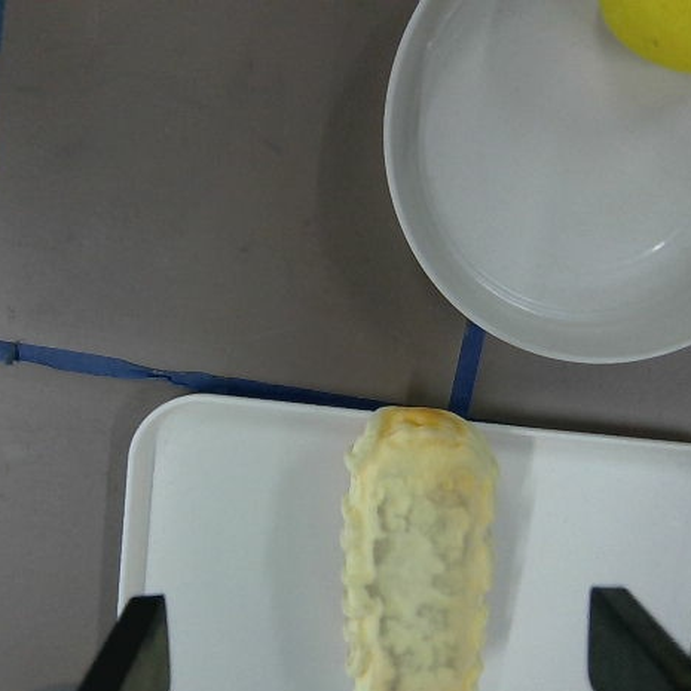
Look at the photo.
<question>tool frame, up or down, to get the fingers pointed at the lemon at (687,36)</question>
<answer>up</answer>
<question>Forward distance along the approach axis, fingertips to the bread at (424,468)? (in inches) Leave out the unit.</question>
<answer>5.3</answer>
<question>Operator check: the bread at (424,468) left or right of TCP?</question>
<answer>right</answer>
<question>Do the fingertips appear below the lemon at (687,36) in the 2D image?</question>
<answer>yes</answer>
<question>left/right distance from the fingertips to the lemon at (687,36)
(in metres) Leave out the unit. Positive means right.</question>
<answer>+0.129</answer>
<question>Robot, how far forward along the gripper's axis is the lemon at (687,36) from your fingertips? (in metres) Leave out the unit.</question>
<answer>0.125</answer>
